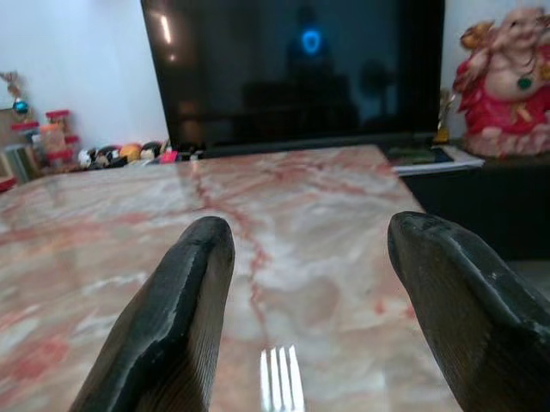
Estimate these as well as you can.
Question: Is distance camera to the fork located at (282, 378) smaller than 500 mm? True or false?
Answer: True

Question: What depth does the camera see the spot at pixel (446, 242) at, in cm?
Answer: I'd say 7.5 cm.

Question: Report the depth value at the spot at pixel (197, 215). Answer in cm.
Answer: Somewhere near 51.9 cm.

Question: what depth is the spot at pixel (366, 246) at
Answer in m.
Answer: I'd estimate 0.373 m.

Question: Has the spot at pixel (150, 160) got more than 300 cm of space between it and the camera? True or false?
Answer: False

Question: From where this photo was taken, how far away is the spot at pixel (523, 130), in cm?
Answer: About 117.0 cm from the camera.

